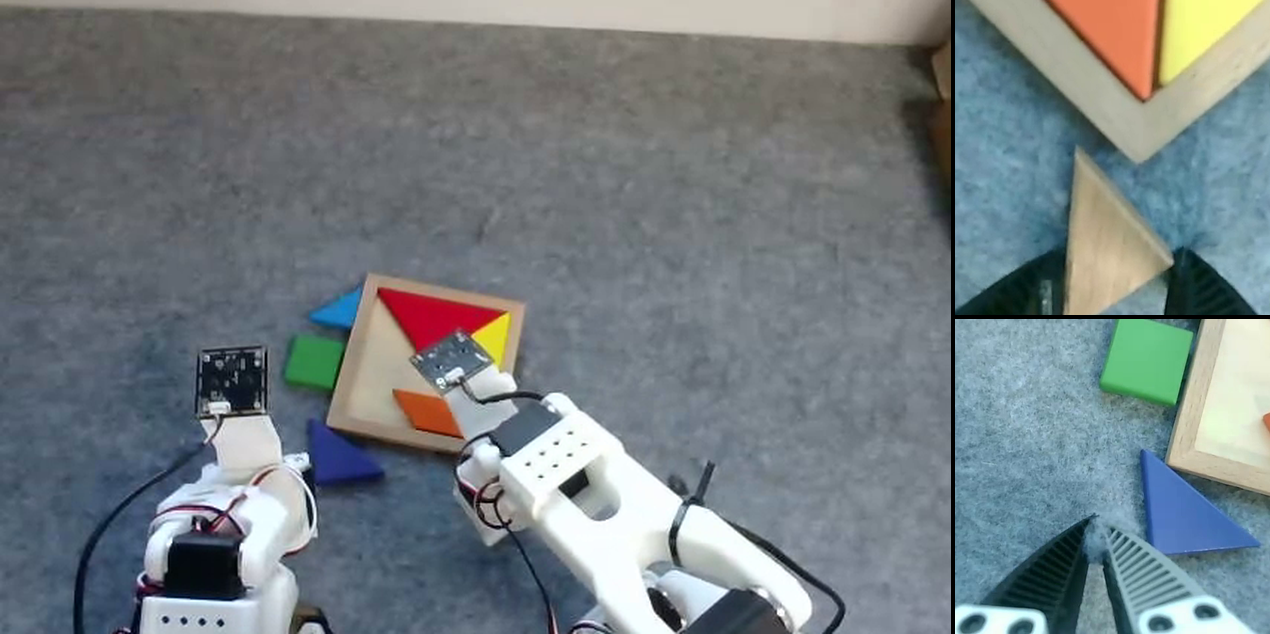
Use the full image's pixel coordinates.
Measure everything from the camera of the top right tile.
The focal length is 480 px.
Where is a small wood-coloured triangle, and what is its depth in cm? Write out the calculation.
Pixel: (1101, 241)
Edge pixels: (1067, 241), (1166, 248)
Size in the image = √((1166 − 1067)² + (248 − 241)²) = 99 px
Real size ≈ 2.3 cm
Distance from the camera = focal length × real size / size in the image = 480 × 2.3 / 99 = 11.2 cm
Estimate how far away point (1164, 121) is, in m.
0.093
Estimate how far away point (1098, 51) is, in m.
0.088
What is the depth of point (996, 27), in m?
0.095
